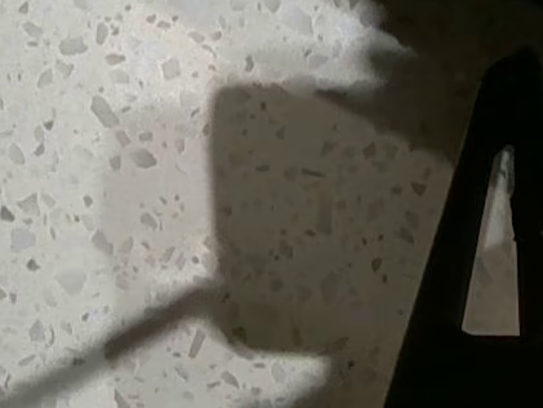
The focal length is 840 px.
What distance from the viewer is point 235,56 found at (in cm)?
17.5

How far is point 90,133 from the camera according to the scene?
0.609 feet

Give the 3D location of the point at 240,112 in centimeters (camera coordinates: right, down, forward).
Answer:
(-0.6, -1.9, 17.6)

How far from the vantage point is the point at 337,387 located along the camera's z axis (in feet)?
0.594

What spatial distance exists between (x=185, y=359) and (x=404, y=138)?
0.066 m

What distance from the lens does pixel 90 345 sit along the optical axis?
0.637ft

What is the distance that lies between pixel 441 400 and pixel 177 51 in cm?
11.7

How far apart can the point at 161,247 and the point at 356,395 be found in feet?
0.167

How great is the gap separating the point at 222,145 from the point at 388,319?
1.94 inches

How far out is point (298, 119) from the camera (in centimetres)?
17.3

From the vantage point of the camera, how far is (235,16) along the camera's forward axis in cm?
17.3

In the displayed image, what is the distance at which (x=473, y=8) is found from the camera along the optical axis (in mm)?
156

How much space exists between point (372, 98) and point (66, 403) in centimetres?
9.3

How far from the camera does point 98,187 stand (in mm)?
187

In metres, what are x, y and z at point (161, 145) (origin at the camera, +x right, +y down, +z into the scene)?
(-0.021, -0.012, 0.182)

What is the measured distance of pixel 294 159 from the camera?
0.175 metres

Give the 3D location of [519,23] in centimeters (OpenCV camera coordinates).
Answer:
(4.7, -3.4, 15.3)

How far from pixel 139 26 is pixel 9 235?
5.2cm
